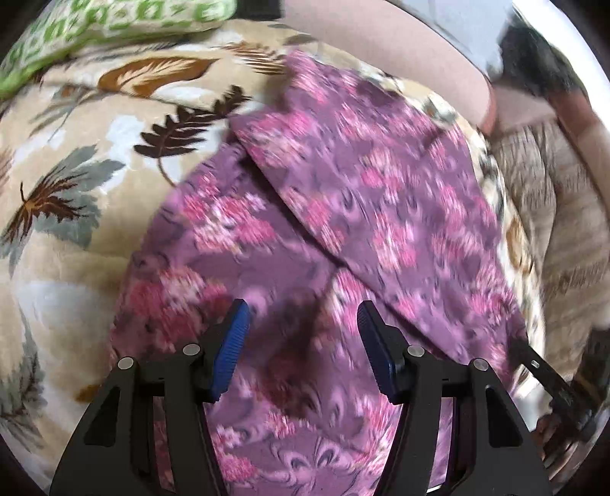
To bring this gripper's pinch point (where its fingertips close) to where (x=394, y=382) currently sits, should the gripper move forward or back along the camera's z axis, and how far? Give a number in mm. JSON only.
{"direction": "back", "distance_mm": 56}

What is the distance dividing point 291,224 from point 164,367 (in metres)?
0.13

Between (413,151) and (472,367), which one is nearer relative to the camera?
(472,367)

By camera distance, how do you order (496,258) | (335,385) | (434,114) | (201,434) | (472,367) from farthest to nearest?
(434,114), (496,258), (335,385), (472,367), (201,434)

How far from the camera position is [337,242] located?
0.19 metres

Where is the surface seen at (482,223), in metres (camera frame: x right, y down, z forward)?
(0.271, -0.040, 0.274)

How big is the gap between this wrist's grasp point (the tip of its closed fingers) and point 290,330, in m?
0.03

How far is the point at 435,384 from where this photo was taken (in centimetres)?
6.6

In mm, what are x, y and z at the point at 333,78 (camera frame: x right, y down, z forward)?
(47, -265, 288)

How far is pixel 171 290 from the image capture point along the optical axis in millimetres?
123

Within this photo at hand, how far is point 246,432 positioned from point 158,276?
0.364 feet

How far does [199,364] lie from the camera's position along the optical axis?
0.08 meters

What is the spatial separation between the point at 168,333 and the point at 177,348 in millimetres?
11

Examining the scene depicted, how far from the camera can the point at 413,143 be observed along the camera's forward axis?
298mm

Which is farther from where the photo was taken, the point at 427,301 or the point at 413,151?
the point at 413,151

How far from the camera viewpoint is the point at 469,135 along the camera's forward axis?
1.548 ft

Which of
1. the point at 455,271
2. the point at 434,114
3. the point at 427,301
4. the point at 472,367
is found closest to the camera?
the point at 472,367

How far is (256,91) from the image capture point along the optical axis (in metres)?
0.24

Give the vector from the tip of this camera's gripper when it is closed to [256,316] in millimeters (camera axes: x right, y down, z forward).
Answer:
(-28, 7, 12)

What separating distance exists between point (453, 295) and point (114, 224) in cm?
31.5

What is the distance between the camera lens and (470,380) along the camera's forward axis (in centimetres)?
6.3

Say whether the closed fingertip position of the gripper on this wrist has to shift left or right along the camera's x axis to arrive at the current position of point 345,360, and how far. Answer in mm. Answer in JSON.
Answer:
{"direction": "right", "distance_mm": 28}

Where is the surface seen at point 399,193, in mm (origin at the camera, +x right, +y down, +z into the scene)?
(109, -64, 243)

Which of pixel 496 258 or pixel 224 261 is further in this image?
pixel 496 258

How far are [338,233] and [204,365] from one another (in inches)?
5.71

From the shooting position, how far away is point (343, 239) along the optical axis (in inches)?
7.54

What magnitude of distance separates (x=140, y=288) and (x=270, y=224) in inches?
3.98
